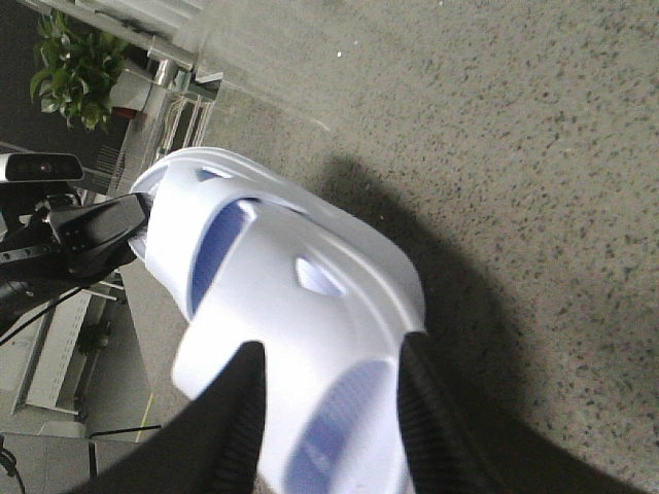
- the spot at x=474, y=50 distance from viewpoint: 297 millimetres
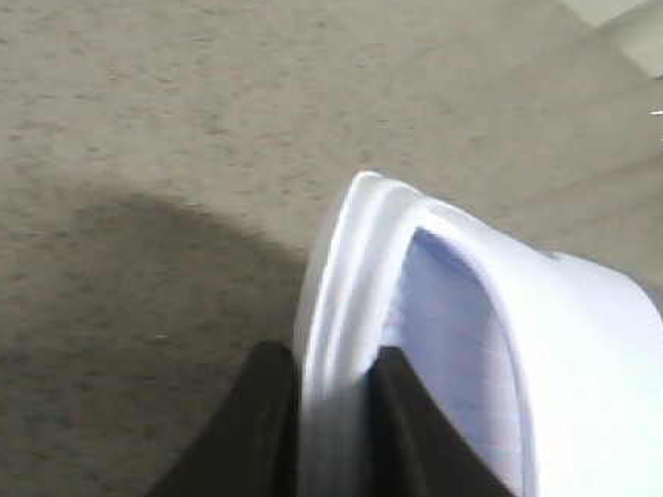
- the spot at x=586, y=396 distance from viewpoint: 159 millimetres
